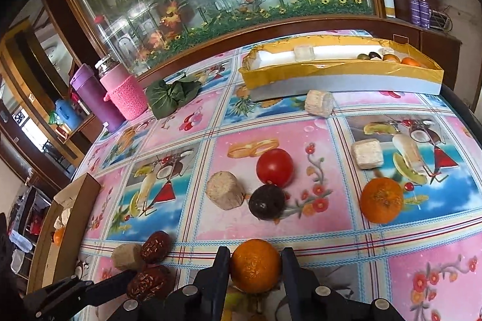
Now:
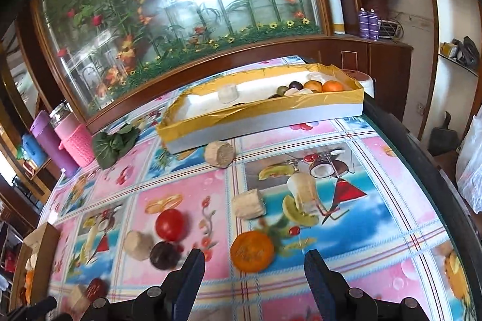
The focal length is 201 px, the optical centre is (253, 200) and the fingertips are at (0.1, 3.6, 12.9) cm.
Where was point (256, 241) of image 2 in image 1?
[394, 188]
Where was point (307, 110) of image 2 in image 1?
[396, 79]
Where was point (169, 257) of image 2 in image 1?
[278, 204]
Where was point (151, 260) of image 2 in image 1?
[254, 207]
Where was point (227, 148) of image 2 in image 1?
[329, 98]
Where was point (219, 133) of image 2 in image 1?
[312, 85]
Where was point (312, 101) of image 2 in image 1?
[403, 71]
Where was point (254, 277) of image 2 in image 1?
[379, 230]
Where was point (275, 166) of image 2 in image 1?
[377, 124]
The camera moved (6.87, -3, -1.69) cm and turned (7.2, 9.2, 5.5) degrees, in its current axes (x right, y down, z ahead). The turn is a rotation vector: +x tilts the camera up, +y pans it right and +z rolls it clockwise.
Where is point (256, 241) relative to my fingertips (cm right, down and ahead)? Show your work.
Same point in image 1: (394, 188)
Lens distortion: too large to triangulate
Estimated depth ~ 13.5 cm
Right of the camera = (x - centre x) * depth / focal length = (256 - 253) * 13.5 / 201 = 0.2 cm
Down from the camera = (y - centre y) * depth / focal length = (241 - 200) * 13.5 / 201 = 2.8 cm
From the fingertips = (right, down, depth) - fingertips = (0.2, 2.8, 13.5) - (0.1, 3.6, 12.9) = (0.1, -0.8, 0.6) cm
If I closed now, would that point be between the fingertips? maybe
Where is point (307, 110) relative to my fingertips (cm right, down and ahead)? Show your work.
Same point in image 1: (396, 79)
Lens distortion: too large to triangulate
Estimated depth ~ 23.1 cm
Right of the camera ~ 6.8 cm
Down from the camera ~ -11.5 cm
From the fingertips = (right, down, depth) - fingertips = (6.8, -11.5, 23.1) - (0.1, 3.6, 12.9) = (6.7, -15.1, 10.2) cm
If I closed now, would that point be between the fingertips? no
